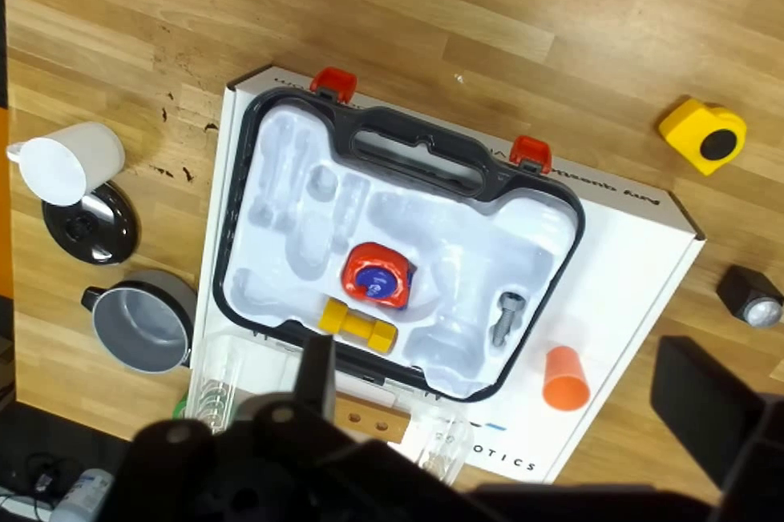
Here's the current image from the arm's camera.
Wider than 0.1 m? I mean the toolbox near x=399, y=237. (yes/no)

Yes.

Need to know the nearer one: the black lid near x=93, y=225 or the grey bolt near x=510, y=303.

That would be the grey bolt.

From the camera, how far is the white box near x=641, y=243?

Estimated at 0.499 m.

